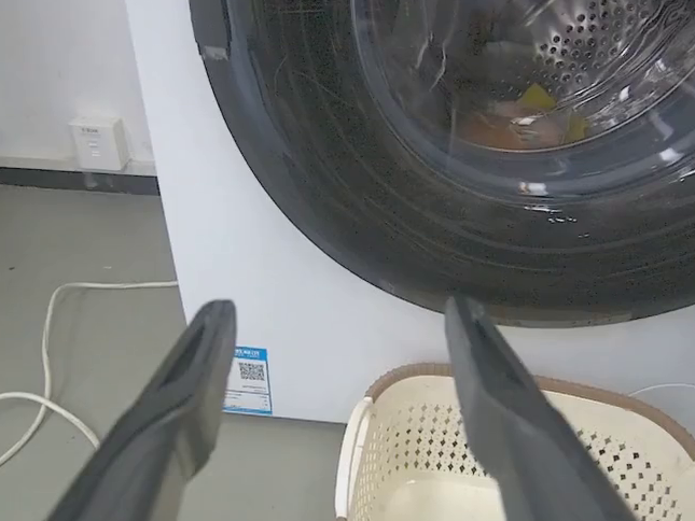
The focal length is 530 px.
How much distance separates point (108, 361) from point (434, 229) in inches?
21.13

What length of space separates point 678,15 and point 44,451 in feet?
2.456

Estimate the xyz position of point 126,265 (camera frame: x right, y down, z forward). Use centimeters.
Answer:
(-38.3, 0.9, 91.5)

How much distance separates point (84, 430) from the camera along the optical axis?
627 millimetres

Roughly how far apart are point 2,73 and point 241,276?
851 mm

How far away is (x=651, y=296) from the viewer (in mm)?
408

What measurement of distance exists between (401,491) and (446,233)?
1.028ft

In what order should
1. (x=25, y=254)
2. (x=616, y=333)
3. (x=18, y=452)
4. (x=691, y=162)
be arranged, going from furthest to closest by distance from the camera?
(x=25, y=254)
(x=18, y=452)
(x=616, y=333)
(x=691, y=162)

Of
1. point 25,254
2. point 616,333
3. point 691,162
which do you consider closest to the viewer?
point 691,162

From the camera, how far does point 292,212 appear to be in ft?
1.344

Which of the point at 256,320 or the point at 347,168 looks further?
the point at 256,320

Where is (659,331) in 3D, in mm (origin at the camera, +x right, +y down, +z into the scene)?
(288, 65, 481)

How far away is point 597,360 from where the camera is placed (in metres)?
0.510

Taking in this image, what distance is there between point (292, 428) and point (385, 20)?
467mm

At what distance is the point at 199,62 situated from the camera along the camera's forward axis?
0.377 metres

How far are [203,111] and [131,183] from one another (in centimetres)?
79.5

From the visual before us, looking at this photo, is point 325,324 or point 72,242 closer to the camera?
point 325,324

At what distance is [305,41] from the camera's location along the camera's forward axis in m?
0.354

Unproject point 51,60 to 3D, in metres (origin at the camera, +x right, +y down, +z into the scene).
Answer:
(-0.552, -0.373, 0.986)

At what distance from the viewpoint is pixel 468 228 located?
16.19 inches

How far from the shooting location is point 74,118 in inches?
41.30

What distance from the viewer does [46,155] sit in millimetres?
1108

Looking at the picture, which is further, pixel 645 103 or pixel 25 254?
pixel 25 254
